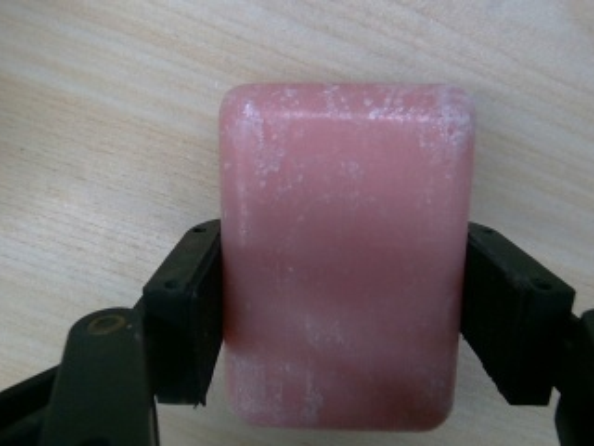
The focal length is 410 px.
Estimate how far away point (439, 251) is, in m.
0.075
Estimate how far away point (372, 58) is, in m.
0.104
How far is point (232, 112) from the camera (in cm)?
7.4
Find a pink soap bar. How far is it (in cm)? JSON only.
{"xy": [346, 155], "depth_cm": 7.2}
